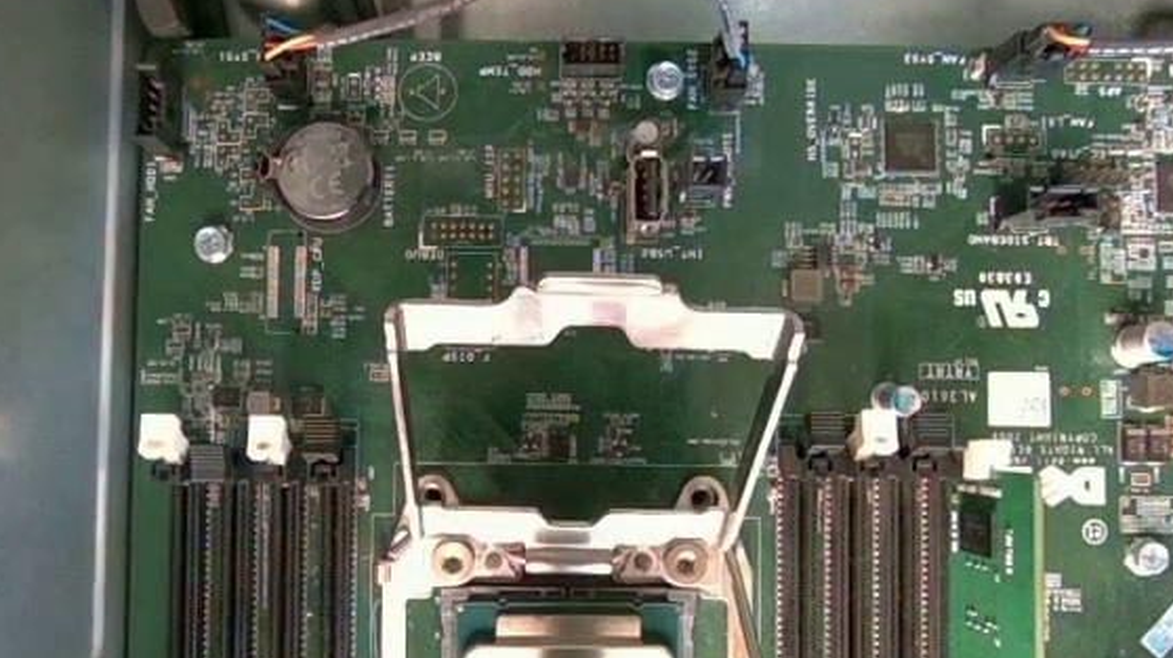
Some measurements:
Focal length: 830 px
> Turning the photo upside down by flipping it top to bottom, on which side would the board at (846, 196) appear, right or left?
Right.
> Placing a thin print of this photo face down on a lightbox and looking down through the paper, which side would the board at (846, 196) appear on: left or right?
Left.
